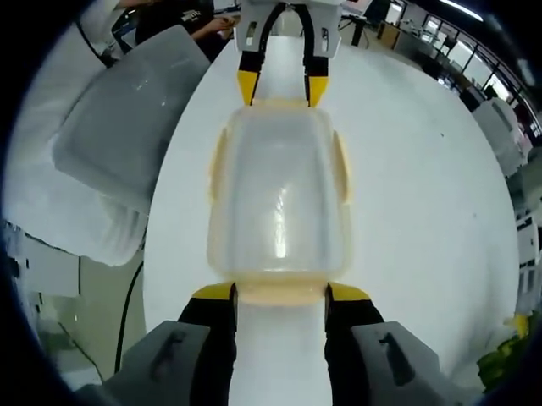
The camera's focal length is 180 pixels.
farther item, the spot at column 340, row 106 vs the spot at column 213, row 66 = spot at column 213, row 66
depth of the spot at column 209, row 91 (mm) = 296
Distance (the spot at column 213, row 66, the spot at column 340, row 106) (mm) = 351
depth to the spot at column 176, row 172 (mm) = 226
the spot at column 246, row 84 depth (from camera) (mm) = 152
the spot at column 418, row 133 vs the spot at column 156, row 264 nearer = spot at column 156, row 264
